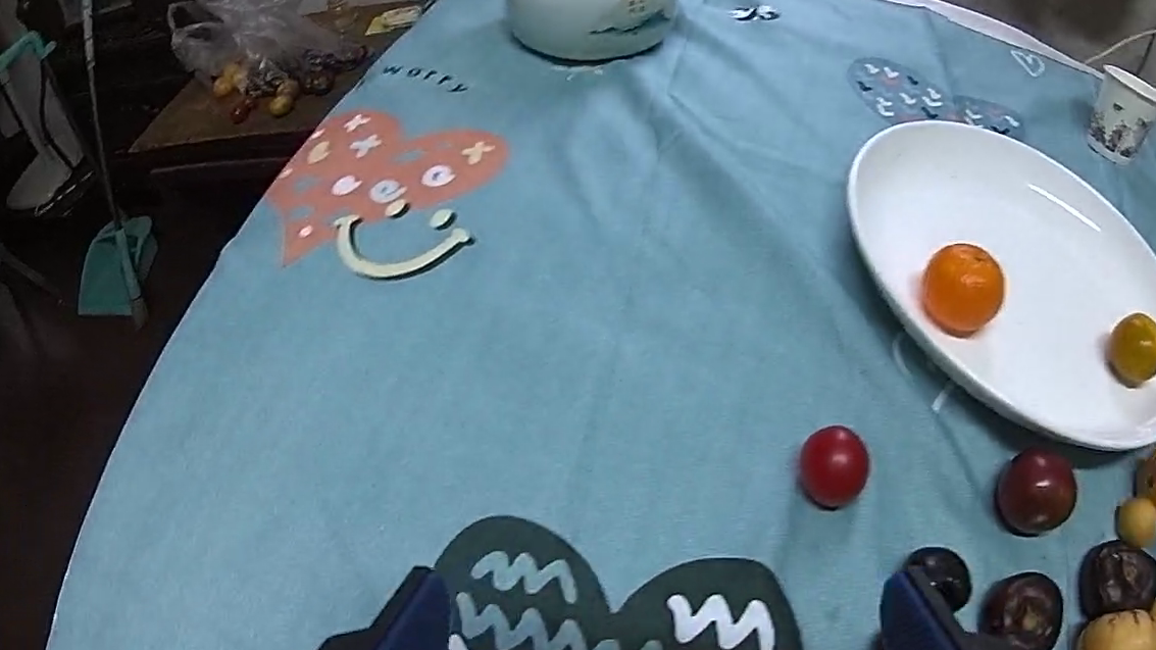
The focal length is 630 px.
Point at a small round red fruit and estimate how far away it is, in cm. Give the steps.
Location: (836, 461)
Edge pixels: (834, 426), (834, 508)
Size in the image = 508 - 426 = 82 px
Actual size ≈ 3.4 cm
Distance from the camera = focal length × actual size / size in the image = 630 × 3.4 / 82 = 26.1 cm
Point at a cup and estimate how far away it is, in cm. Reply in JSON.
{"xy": [1124, 111], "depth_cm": 41.6}
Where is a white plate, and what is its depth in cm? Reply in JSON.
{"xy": [926, 186], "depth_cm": 36.9}
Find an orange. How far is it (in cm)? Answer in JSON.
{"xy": [960, 278], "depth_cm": 28.5}
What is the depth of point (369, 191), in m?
0.321
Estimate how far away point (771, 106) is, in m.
0.409
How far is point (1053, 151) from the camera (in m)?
0.440
